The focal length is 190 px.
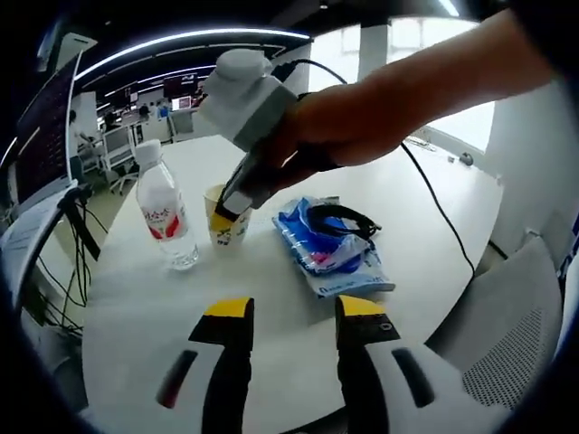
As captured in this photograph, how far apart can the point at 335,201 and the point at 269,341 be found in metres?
0.275

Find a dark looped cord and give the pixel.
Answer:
(339, 217)

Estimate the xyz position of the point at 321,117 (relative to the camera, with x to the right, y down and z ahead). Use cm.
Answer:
(1.8, -6.6, 11.7)

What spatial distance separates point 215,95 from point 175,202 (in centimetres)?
12.9

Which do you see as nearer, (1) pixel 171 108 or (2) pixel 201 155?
(2) pixel 201 155

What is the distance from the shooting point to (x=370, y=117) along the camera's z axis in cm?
10.3

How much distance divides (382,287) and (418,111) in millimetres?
200

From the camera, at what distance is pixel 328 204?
0.346 meters

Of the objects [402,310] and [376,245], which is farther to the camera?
[376,245]

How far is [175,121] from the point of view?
1.726 metres

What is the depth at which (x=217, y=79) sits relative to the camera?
0.110 meters

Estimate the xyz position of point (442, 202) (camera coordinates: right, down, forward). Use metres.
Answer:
(0.444, -0.038, 0.448)

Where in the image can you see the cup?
(230, 238)

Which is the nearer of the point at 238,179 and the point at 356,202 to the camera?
the point at 238,179

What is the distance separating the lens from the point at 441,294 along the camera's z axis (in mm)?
209

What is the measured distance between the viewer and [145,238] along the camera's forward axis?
0.900 feet

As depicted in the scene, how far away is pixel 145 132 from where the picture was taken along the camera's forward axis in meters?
3.546

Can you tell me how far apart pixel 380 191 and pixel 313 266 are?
33.2 centimetres

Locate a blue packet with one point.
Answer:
[330, 249]

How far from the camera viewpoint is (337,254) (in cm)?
23.3
